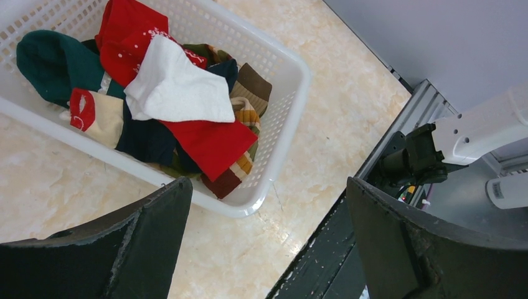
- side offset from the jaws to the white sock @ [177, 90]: left by 4 inches
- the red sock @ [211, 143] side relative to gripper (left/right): left
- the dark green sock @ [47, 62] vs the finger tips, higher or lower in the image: higher
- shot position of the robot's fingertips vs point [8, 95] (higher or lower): lower
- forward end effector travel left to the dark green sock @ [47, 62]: 8 inches
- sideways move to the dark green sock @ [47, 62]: left by 10 inches
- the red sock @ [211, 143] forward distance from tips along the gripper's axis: 6 inches
